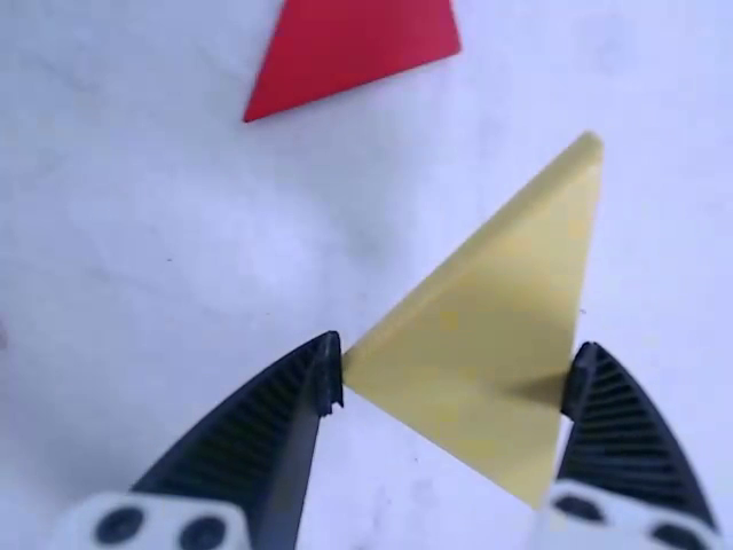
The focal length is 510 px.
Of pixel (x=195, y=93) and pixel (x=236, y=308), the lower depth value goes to pixel (x=195, y=93).
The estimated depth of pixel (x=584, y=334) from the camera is 19.9 cm.
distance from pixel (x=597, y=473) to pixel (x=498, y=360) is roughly 3.9 cm
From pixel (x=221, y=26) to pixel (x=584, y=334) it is 16.4 cm.
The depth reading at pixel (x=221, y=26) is 15.3 cm.
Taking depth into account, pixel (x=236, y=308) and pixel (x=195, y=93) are 8.0 cm apart.
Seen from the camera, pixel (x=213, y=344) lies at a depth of 20.9 cm.
